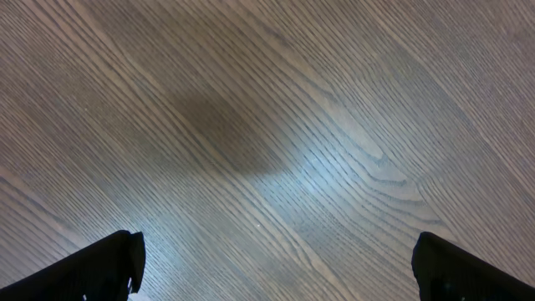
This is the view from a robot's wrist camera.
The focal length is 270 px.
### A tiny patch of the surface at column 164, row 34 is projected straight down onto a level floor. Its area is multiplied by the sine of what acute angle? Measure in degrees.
90

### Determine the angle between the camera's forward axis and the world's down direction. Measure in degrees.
7

